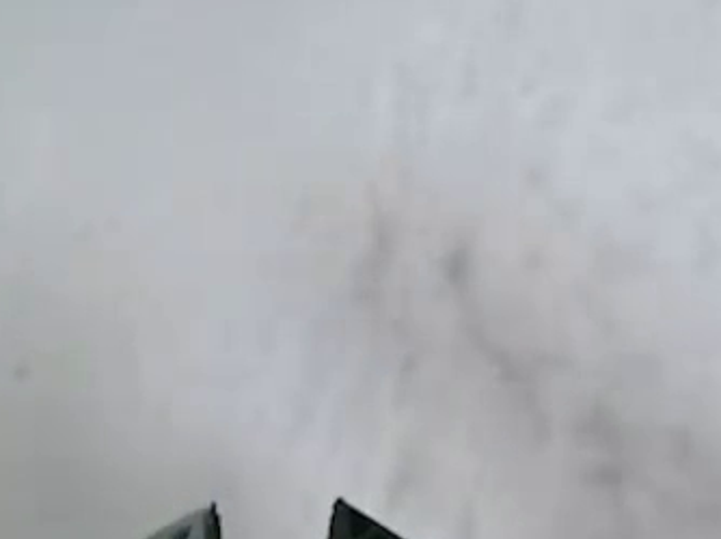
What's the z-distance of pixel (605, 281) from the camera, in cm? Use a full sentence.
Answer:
The estimated depth of pixel (605, 281) from the camera is 19.4 centimeters.
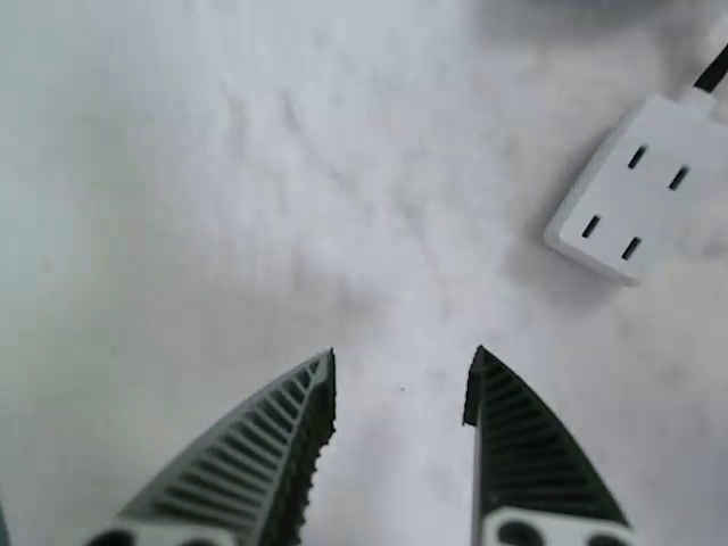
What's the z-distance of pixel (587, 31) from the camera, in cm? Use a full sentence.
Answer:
The estimated depth of pixel (587, 31) from the camera is 13.7 centimeters.
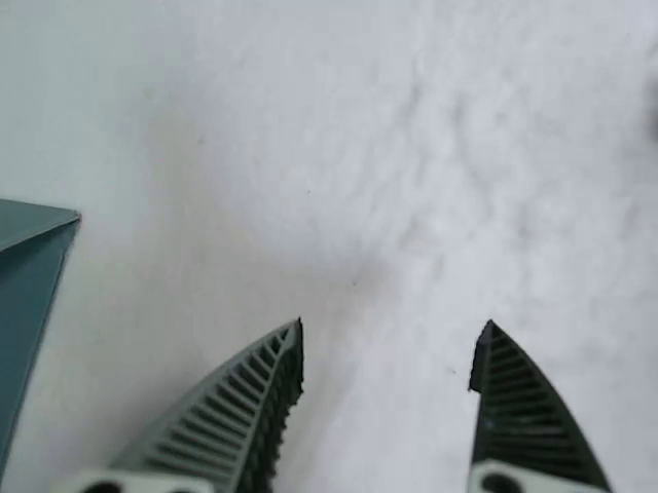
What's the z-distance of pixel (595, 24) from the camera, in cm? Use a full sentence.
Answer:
The estimated depth of pixel (595, 24) from the camera is 16.4 centimeters.
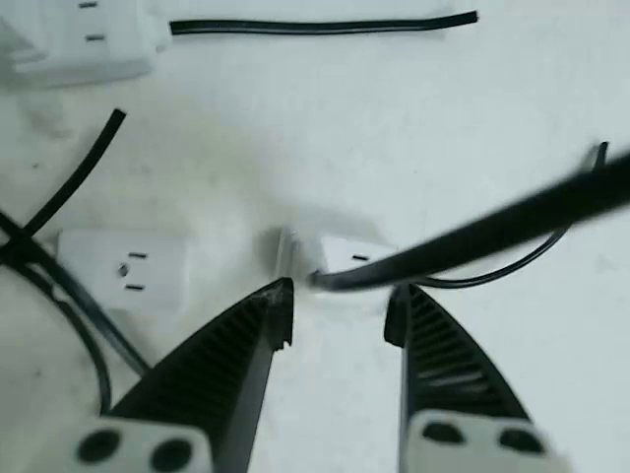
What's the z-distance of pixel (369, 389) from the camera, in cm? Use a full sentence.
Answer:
The estimated depth of pixel (369, 389) from the camera is 19.8 centimeters.
